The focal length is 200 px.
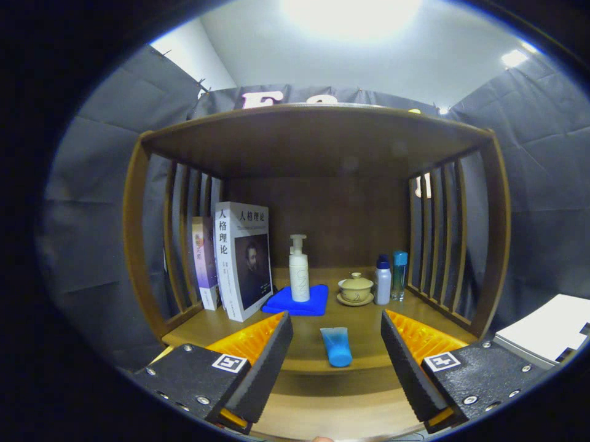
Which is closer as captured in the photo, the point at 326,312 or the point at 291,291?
the point at 326,312

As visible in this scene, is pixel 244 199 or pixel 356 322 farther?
pixel 244 199

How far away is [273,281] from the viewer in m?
0.550

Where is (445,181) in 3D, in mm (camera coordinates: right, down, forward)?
(289, -96, 308)

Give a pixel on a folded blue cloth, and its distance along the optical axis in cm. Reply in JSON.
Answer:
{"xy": [298, 308], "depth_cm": 38.9}

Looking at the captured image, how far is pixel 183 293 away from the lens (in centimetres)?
34.9

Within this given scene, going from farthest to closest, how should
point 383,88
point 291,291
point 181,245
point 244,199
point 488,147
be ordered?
point 383,88 → point 244,199 → point 291,291 → point 181,245 → point 488,147

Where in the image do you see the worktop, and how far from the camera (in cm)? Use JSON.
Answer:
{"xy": [304, 359], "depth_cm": 22.7}

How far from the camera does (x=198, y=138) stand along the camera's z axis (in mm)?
263

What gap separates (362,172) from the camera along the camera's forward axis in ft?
1.554

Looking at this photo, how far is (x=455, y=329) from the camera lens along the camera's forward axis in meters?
0.213

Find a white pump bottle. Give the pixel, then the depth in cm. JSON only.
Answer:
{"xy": [298, 270], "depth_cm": 43.7}

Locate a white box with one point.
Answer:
(550, 334)

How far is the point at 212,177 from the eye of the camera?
50.1 centimetres

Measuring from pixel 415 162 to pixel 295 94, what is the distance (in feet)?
4.178

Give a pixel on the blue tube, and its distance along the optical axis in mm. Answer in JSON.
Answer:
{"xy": [337, 345], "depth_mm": 226}

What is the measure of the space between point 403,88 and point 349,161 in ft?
4.930

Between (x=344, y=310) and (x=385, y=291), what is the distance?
10.4 cm

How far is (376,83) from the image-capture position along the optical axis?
114.7cm

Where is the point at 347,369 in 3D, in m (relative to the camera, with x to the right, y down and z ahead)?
(0.057, 0.229, 0.192)

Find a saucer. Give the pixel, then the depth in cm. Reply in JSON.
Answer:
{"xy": [355, 302], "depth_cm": 40.1}

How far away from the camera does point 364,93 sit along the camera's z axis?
3.734 ft

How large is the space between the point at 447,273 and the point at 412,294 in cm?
15.9
